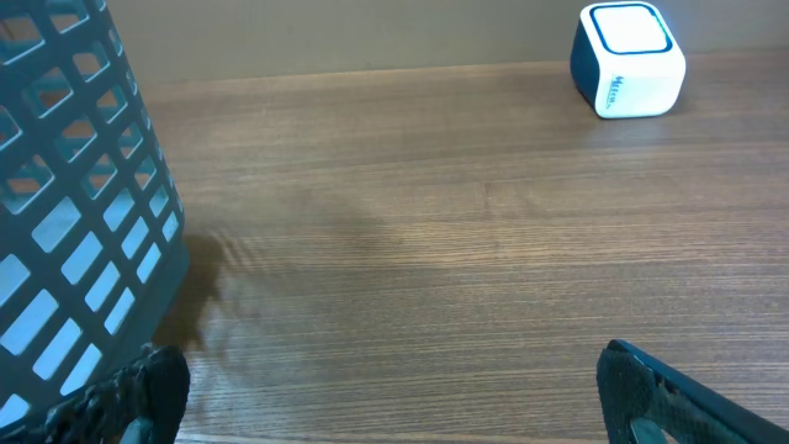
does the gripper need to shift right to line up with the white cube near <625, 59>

Yes

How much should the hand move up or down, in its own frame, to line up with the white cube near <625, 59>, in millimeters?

Up 43 mm

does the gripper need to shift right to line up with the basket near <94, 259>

No

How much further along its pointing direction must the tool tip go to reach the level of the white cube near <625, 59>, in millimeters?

Roughly 376 mm

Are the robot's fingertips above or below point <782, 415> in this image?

Above

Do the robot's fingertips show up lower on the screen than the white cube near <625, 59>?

Yes

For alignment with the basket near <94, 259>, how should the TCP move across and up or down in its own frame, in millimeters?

Left 155 mm; down 35 mm

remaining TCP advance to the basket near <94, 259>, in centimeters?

Roughly 10.4 cm

